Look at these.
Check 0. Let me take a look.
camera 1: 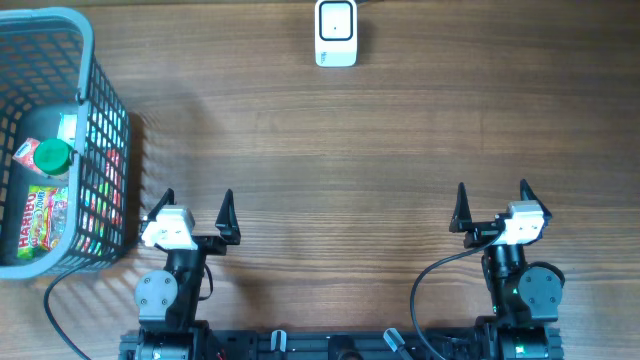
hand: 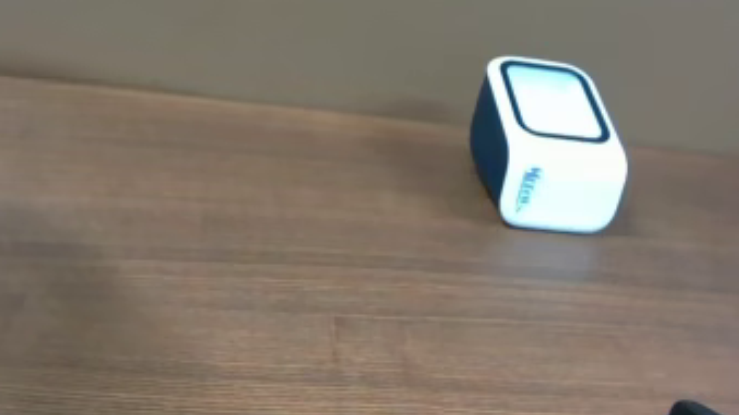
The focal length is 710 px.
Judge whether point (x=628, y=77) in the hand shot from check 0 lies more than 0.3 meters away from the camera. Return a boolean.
true

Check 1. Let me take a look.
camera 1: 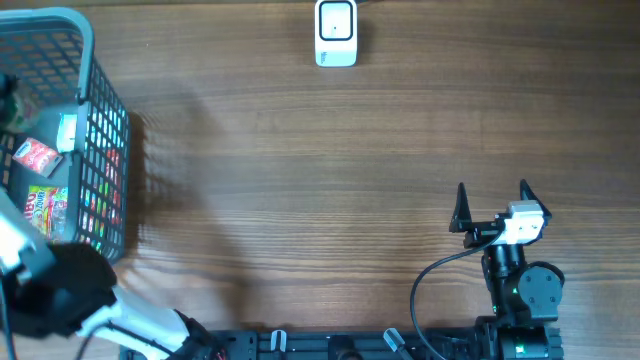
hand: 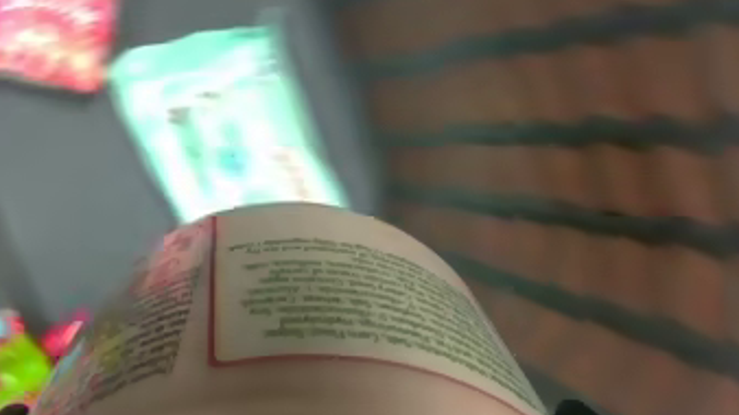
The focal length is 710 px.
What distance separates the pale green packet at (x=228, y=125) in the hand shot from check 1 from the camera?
about 0.319 meters

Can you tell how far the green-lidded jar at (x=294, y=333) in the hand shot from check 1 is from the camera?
about 0.072 meters

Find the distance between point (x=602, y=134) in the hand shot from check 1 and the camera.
about 0.244 meters

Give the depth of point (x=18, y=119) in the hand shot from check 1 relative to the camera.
about 0.296 meters

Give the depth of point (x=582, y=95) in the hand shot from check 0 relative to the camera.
about 0.553 meters

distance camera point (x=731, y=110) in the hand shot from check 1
about 0.204 meters

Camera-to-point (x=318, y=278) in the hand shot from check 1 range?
about 0.082 meters

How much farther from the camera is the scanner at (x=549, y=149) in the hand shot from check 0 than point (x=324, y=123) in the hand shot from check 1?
0.145 meters

